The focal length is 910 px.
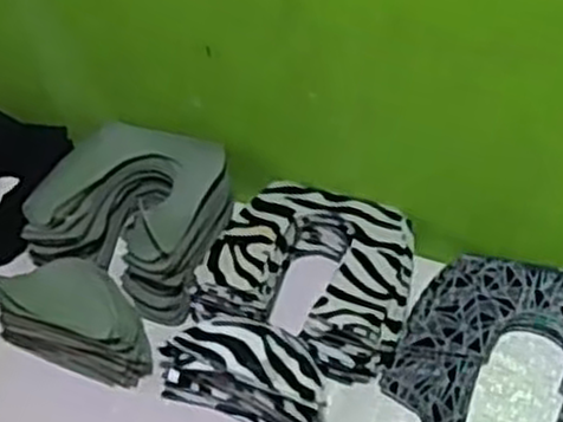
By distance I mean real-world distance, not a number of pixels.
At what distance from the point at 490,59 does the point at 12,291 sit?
1.323 feet

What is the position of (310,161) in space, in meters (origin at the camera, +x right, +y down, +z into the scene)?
(0.024, -0.042, 0.759)

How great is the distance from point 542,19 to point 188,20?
0.894ft

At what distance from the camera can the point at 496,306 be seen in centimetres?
70.5

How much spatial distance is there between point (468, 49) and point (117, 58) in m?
0.325

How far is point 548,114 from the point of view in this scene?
61.5 centimetres

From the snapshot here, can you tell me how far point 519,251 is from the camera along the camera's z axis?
2.372 feet

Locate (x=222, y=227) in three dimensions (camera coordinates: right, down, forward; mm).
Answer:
(-49, 14, 761)

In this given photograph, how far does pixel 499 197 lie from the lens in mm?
699

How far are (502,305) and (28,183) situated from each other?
42.7cm

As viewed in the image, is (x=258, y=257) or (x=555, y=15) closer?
(x=555, y=15)

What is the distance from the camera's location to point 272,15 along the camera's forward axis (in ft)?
2.162

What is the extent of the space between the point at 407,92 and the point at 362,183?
0.120m

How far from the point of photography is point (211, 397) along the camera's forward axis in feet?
2.265

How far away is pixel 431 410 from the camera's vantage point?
666 millimetres

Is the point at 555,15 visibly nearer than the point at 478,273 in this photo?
Yes

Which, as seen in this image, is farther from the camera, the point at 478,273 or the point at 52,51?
the point at 52,51

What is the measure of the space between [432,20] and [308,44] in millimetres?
104

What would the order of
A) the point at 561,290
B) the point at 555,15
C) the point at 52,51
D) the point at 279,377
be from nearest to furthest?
the point at 555,15 < the point at 279,377 < the point at 561,290 < the point at 52,51

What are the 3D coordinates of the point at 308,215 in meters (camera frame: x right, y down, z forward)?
(0.022, 0.004, 0.761)

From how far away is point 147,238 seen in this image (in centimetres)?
73.7

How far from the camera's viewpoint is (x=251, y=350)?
0.647 m

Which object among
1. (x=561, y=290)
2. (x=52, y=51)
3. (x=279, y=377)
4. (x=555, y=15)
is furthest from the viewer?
(x=52, y=51)
